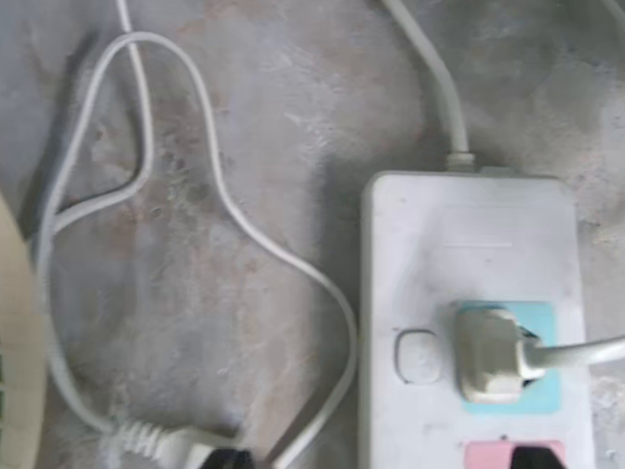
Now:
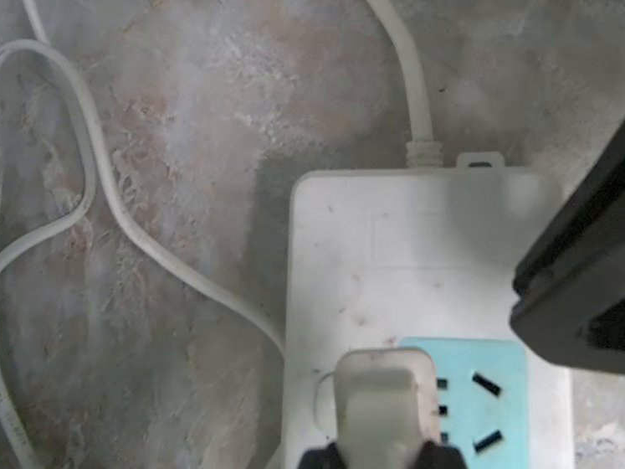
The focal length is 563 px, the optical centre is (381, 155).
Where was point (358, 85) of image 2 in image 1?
[393, 101]
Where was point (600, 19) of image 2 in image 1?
[574, 72]
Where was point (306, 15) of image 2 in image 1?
[349, 39]
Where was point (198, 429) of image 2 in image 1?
[245, 385]
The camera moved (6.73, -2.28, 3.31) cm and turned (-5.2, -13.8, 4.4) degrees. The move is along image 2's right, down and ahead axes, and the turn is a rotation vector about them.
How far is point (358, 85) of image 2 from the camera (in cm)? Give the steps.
In image 1: (393, 101)
Lens distortion: small
Corrected for the turn = (393, 101) rotated by (5.2, 13.8, -4.4) degrees = (527, 40)
Shift in x = 527 − 358 = 169 px
Pixels from centre = 527 − 381 = 146 px
Depth = (focal length × move right − pixels from centre × move ahead) / shift = (563 × 6.73 − 146 × 3.31) / 169 = (3788.99 − 483.26) / 169 = 3305.73 / 169 = 19.6 cm
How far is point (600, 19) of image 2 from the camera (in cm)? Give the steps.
In image 1: (574, 72)
Lens distortion: small, but non-square pixels can throw off triangulation
Depth by eye ≈ 18.8 cm
